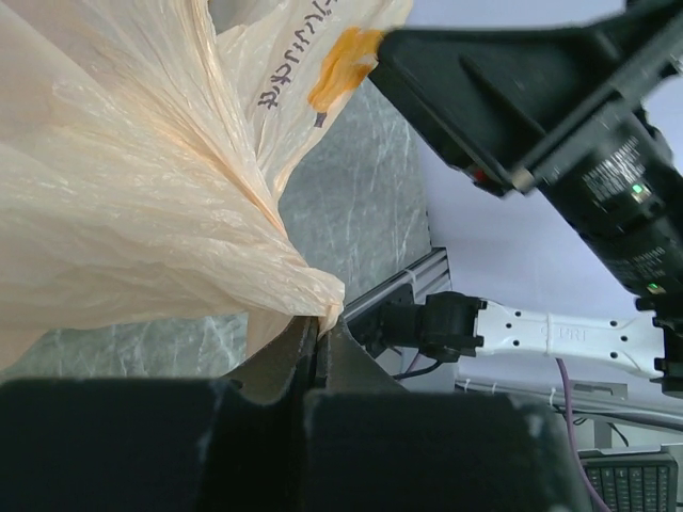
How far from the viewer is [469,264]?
2.736 ft

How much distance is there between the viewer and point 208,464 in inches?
1.38

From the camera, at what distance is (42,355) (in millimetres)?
267

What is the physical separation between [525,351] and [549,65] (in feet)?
1.29

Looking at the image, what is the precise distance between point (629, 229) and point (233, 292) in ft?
0.67

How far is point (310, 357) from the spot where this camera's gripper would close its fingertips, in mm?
55

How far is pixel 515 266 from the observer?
2.573 feet

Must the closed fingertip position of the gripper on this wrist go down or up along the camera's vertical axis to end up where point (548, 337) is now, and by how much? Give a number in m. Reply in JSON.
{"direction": "down", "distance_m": 0.074}

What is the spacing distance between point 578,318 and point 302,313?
46.3 cm

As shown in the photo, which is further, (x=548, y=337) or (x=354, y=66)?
(x=548, y=337)

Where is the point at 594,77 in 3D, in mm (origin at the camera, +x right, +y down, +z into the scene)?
(104, -74, 168)

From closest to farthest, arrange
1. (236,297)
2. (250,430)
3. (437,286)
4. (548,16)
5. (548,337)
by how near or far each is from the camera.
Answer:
(250,430)
(236,297)
(548,337)
(548,16)
(437,286)

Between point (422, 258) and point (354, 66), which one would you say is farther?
point (422, 258)

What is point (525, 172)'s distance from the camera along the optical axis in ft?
0.57

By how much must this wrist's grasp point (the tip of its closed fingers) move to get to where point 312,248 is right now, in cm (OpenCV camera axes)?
(-2.7, -3.1, 34.9)

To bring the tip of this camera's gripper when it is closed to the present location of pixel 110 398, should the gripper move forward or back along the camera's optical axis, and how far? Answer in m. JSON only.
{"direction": "back", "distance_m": 0.116}

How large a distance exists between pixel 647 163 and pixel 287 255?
0.597 ft

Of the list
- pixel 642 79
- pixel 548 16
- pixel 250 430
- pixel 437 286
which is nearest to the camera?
pixel 250 430

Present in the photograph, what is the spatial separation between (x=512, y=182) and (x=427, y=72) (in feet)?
0.19

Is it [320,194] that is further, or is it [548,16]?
[548,16]

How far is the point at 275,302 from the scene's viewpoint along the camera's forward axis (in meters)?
0.13

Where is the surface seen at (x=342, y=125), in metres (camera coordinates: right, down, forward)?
(0.003, -0.178, 0.558)

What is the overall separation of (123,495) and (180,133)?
0.444ft

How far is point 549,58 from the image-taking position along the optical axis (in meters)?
0.17

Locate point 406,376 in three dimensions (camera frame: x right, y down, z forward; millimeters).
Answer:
(103, 183, 652)

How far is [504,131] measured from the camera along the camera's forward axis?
176 millimetres

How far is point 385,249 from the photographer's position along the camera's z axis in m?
0.65
